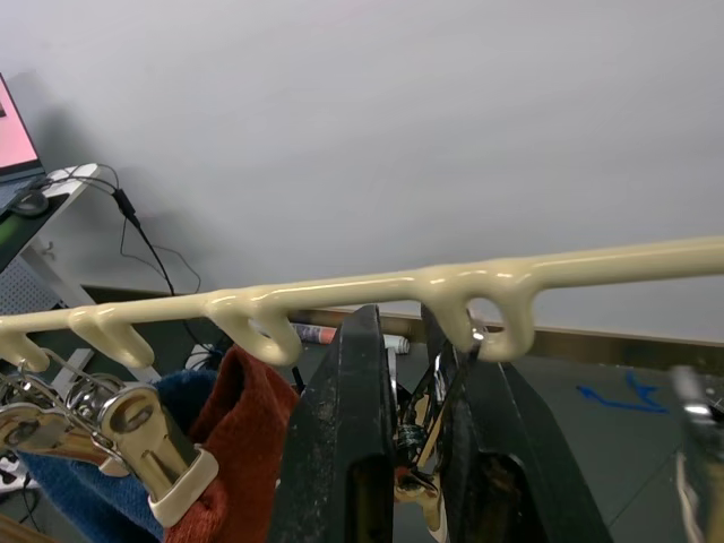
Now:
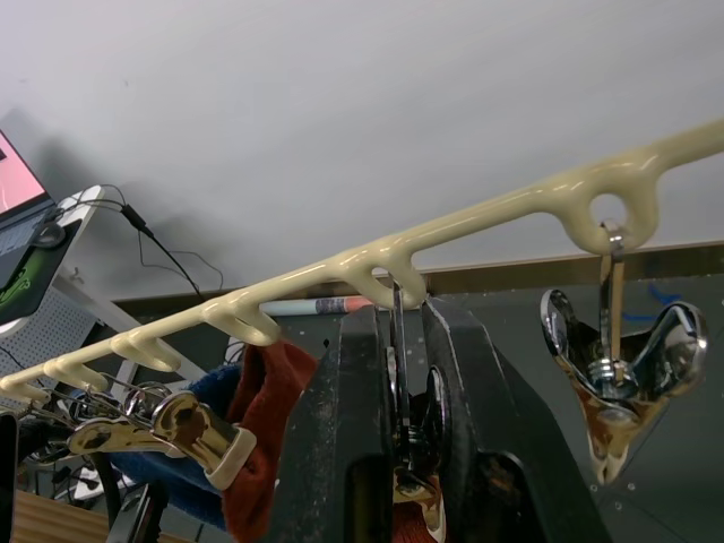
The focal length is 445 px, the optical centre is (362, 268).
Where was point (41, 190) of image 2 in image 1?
[34, 156]
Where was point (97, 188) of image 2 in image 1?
[93, 166]
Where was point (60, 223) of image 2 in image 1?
[45, 193]
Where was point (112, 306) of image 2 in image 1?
[79, 289]
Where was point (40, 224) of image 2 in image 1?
[23, 190]
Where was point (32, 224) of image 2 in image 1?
[15, 188]
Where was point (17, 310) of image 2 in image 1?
out of view
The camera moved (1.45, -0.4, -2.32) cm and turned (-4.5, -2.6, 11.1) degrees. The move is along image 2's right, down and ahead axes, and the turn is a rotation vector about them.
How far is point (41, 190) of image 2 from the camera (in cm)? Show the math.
Match in image 1: (34, 156)
Lens distortion: small
Corrected for the turn = (34, 156) rotated by (4.5, 2.6, -11.1) degrees = (41, 186)
Shift in y = 186 − 190 = -4 px, too small to triangulate
Estimated depth ≈ 97.6 cm
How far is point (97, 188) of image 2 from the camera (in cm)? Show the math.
Match in image 1: (93, 166)
Lens distortion: small
Corrected for the turn = (93, 166) rotated by (4.5, 2.6, -11.1) degrees = (98, 184)
Shift in y = 184 − 188 = -4 px, too small to triangulate
Estimated depth ≈ 96.3 cm
